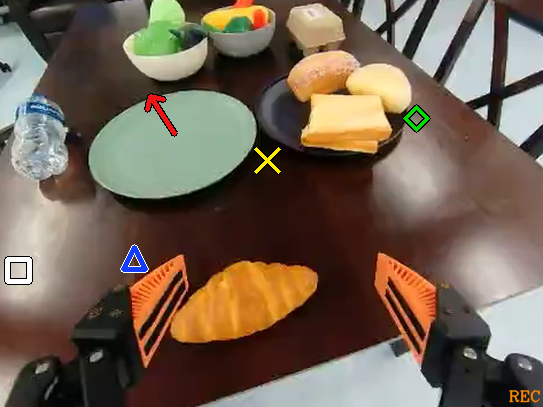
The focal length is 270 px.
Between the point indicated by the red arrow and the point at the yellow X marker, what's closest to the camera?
point at the yellow X marker
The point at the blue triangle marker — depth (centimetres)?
33
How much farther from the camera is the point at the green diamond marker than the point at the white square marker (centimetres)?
12
